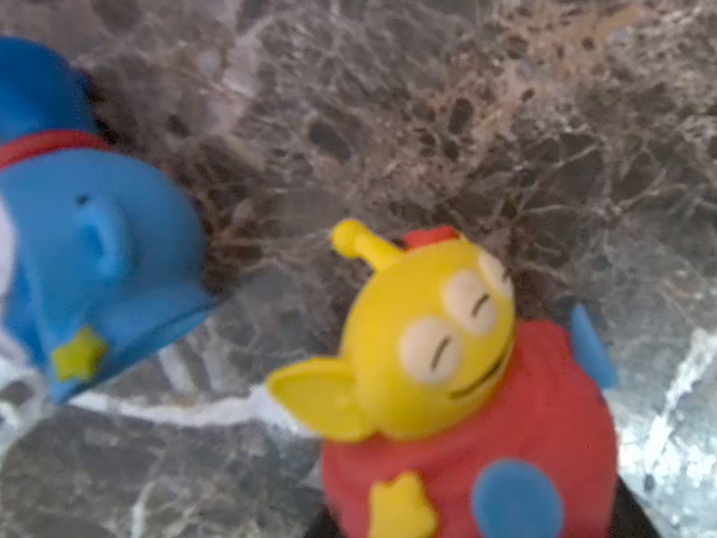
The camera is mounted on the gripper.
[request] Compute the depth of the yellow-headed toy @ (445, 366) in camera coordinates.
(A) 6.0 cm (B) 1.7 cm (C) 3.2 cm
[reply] (A) 6.0 cm
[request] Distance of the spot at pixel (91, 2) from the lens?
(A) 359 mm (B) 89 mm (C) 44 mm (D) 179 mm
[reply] (B) 89 mm
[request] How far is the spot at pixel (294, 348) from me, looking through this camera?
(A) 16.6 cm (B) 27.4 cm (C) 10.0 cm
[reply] (C) 10.0 cm
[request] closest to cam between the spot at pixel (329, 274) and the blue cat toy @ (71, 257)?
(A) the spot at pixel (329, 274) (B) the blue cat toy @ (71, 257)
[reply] (B) the blue cat toy @ (71, 257)
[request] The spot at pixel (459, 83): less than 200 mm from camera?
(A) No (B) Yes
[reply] (B) Yes
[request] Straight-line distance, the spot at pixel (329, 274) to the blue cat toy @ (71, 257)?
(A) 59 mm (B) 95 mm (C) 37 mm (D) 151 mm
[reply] (C) 37 mm
